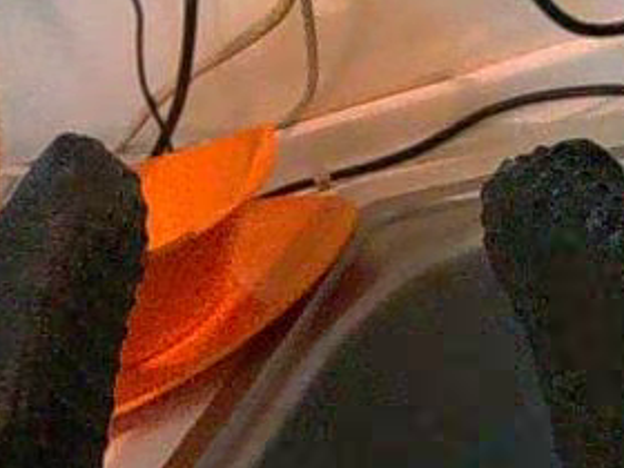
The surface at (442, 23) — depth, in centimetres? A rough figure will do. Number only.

48

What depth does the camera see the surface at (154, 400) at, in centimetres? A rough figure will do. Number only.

38

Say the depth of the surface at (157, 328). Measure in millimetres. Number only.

390

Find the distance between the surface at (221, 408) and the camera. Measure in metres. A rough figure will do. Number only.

0.35

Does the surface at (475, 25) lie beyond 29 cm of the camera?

Yes.

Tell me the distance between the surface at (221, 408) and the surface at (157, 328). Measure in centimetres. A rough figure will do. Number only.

6

